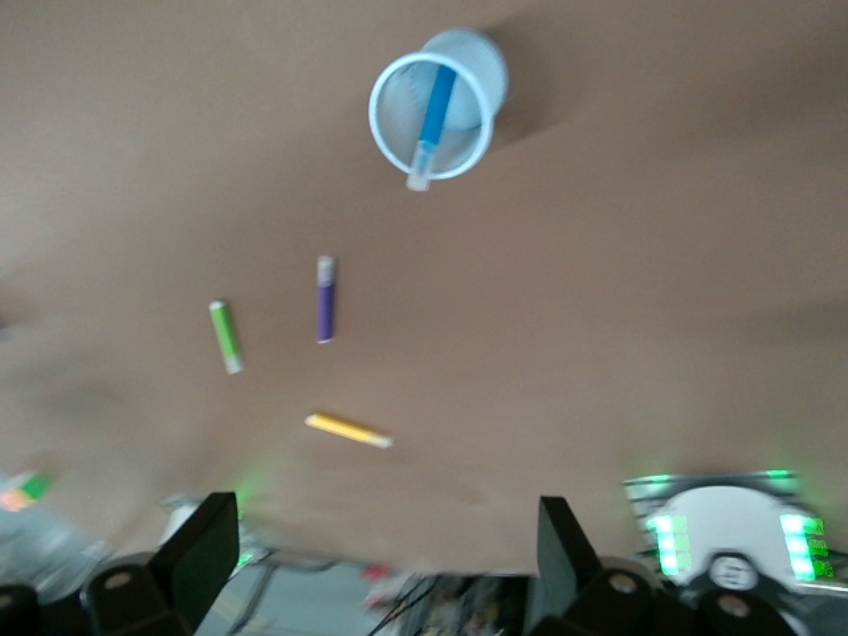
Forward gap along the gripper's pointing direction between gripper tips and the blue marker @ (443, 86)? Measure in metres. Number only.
0.258
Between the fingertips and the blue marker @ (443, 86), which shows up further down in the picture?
the fingertips
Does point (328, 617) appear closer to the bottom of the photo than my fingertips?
yes
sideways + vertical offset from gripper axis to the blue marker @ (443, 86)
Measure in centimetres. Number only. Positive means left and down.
[-2.5, -21.2]
